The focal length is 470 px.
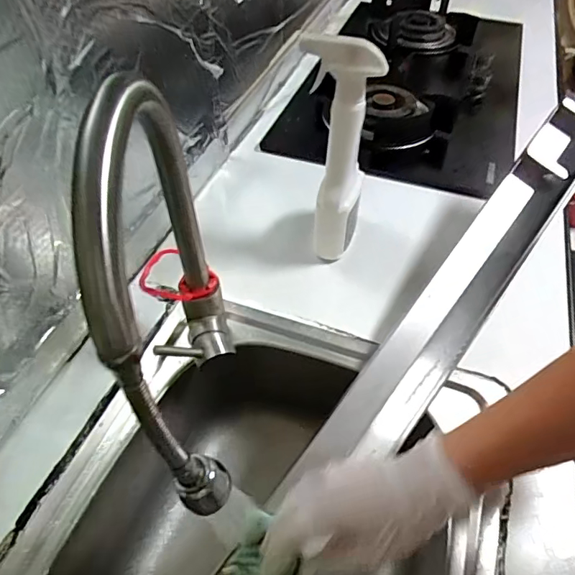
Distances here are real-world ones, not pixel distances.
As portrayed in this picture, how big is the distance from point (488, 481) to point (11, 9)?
19.61 inches

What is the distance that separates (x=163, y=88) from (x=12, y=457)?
17.72 inches

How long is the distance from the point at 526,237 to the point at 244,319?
345 millimetres

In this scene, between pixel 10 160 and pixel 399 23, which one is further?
pixel 399 23

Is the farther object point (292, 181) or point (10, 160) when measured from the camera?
point (292, 181)

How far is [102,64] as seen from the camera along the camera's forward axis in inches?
18.65

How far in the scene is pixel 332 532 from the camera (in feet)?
1.134

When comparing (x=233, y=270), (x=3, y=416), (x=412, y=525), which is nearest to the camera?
(x=412, y=525)

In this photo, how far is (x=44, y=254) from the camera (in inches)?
18.14

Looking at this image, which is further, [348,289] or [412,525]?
[348,289]

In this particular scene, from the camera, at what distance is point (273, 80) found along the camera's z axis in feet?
2.850

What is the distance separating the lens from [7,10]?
0.354 meters

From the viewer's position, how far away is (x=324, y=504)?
36.2 cm

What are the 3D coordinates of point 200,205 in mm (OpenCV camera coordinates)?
(-127, -121, 692)

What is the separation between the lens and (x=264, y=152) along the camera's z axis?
0.771m

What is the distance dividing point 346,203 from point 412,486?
0.325 metres

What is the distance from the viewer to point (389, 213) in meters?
0.684

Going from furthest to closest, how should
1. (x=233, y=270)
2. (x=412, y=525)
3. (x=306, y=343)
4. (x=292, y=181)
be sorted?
1. (x=292, y=181)
2. (x=233, y=270)
3. (x=306, y=343)
4. (x=412, y=525)

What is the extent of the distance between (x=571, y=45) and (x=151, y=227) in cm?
156.6

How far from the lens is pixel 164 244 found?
2.051 ft

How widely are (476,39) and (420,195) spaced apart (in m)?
0.522

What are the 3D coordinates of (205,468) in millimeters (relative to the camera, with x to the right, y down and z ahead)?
(-62, 136, 354)

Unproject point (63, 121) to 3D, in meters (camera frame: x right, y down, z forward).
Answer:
(-0.205, -0.153, 0.433)
